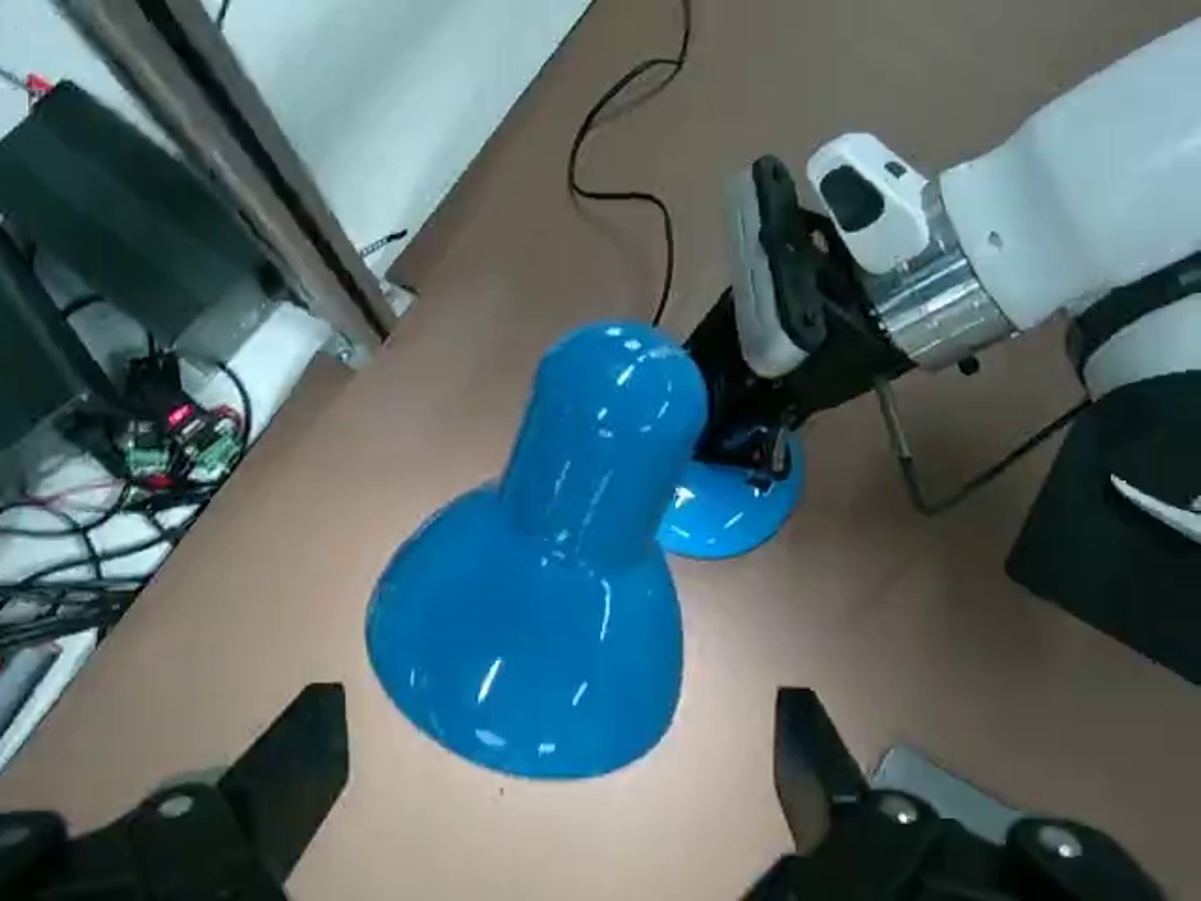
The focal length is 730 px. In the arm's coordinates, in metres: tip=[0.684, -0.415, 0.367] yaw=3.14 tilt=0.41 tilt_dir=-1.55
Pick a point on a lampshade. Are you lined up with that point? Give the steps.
Lampshade: at (554, 601)
Going straight down, the gripper lands at: (580, 691)
Gap right in the picture ≈ -0.008 m
Gap up in the picture ≈ 0.025 m
Picture right, in the arm's axes = (cos(yaw), sin(yaw)) = (cos(3.14), sin(3.14)) = (-1.000, 0.002)
Picture up, in the arm's axes = (-sin(yaw), cos(yaw)) = (-0.002, -1.000)
Move = gap right * picture right + gap up * picture up = -0.008 * (-1.000, 0.002) + 0.025 * (-0.002, -1.000) = (0.008, -0.025) m
New position = tip + move = (0.684, -0.415) + (0.008, -0.025) = (0.692, -0.440) m
Distance to move = sqrt(0.008^2 + (-0.025)^2) = 0.026 m
Lined up (within 0.02 m)? 0.026 >= 0.02, so no
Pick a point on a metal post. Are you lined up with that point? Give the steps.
Metal post: at (246, 169)
Going straight down, the gripper lands at: (580, 691)
Gap right in the picture ≈ -0.176 m
Gap up in the picture ≈ 0.248 m
Picture right, in the arm's axes = (cos(yaw), sin(yaw)) = (cos(3.14), sin(3.14)) = (-1.000, 0.002)
Picture up, in the arm's axes = (-sin(yaw), cos(yaw)) = (-0.002, -1.000)
Move = gap right * picture right + gap up * picture up = -0.176 * (-1.000, 0.002) + 0.248 * (-0.002, -1.000) = (0.176, -0.248) m
New position = tip + move = (0.684, -0.415) + (0.176, -0.248) = (0.860, -0.663) m
Distance to move = sqrt(0.176^2 + (-0.248)^2) = 0.304 m
Lined up (within 0.02 m)? 0.304 >= 0.02, so no
